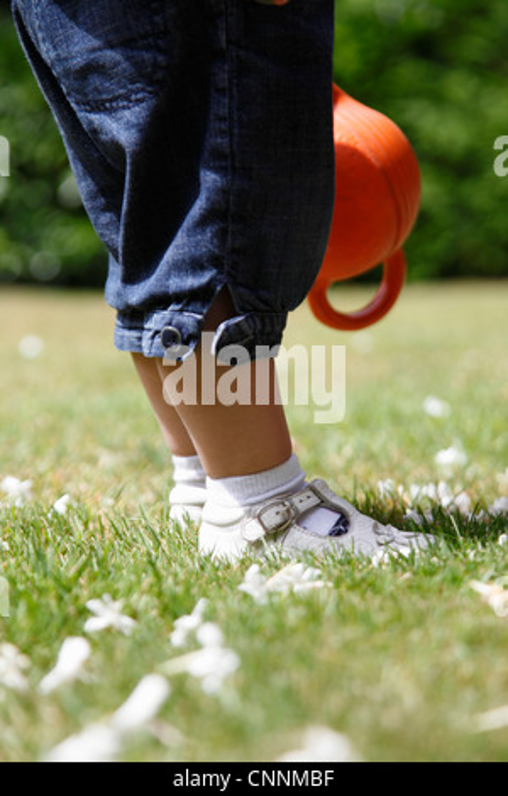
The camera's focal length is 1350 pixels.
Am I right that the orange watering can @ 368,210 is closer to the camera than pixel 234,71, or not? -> No.
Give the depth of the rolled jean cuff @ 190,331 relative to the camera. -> 77.6 cm.
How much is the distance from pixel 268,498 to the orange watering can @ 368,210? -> 20.1 cm.
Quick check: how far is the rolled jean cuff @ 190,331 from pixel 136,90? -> 14.0 cm.
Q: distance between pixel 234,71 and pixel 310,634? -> 31.4 cm.
